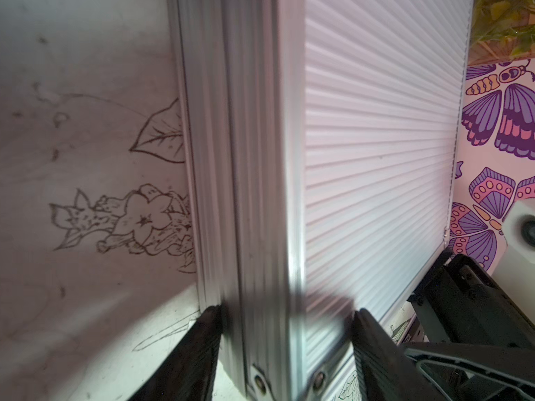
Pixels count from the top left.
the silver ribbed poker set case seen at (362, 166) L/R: right
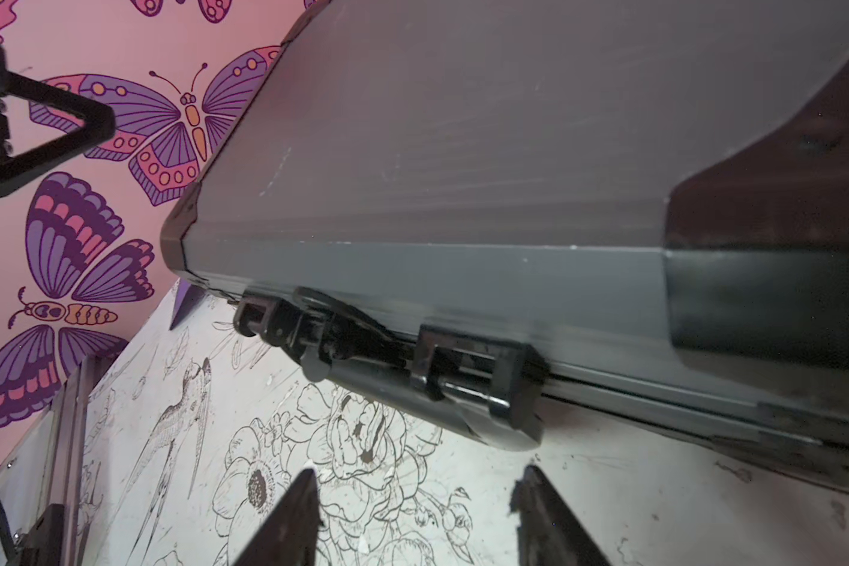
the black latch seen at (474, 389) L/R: right
